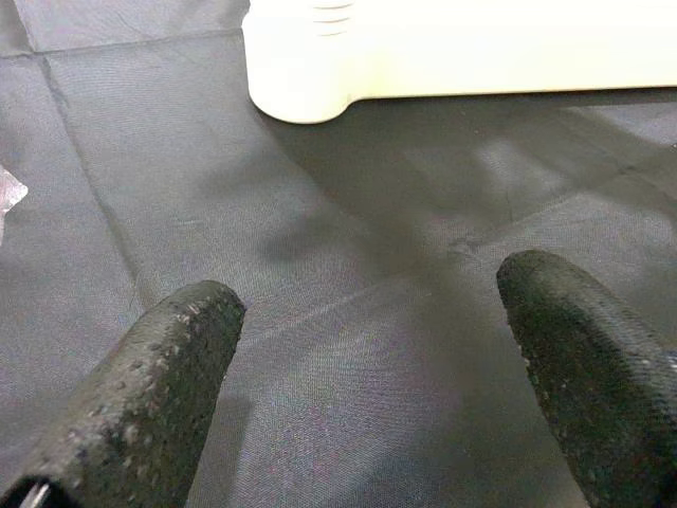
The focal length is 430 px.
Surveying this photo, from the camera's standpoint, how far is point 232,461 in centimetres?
13.2

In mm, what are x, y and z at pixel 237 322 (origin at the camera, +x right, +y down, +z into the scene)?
(-25, 16, 99)

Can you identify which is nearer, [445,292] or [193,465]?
[193,465]

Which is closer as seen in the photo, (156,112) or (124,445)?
(124,445)

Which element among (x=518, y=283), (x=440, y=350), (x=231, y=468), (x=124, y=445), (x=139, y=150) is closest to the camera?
(x=124, y=445)

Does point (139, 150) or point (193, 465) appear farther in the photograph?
point (139, 150)

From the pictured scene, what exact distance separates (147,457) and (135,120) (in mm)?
205

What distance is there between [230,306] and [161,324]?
2.1 centimetres

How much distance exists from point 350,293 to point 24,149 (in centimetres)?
16.5

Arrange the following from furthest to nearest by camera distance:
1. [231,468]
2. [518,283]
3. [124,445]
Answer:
[231,468] → [518,283] → [124,445]

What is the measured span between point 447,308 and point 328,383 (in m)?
0.06

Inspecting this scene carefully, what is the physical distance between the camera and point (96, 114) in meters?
0.22

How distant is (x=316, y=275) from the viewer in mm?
181

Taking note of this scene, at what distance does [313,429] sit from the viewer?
0.467 ft

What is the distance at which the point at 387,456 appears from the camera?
14.1cm

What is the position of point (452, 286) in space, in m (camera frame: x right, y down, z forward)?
(0.047, 0.014, 0.188)

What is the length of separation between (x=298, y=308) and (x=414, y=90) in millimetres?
154

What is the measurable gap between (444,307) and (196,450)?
12.6 cm

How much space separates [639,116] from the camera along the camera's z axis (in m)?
0.29

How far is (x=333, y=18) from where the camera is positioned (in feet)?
0.66

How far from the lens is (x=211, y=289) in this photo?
0.09m

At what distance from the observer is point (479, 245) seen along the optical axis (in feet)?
0.67

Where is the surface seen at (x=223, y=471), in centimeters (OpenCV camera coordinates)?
(-3.7, 6.6, 13.0)
